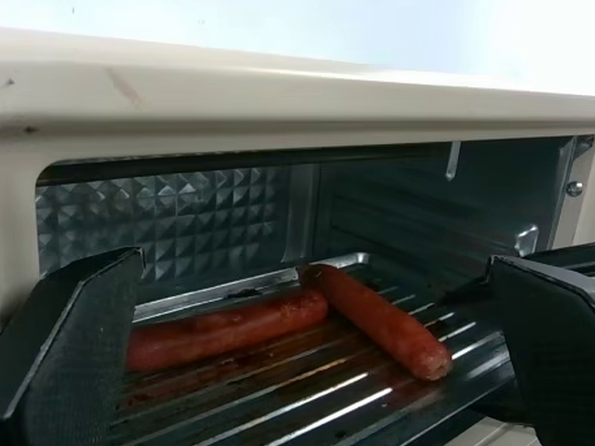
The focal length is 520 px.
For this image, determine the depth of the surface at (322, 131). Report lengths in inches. 5.2
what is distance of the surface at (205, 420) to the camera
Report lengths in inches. 9.2
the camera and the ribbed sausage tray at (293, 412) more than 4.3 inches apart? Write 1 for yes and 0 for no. 1
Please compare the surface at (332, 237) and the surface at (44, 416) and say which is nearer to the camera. surface at (44, 416)
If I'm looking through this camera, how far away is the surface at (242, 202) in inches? 15.2
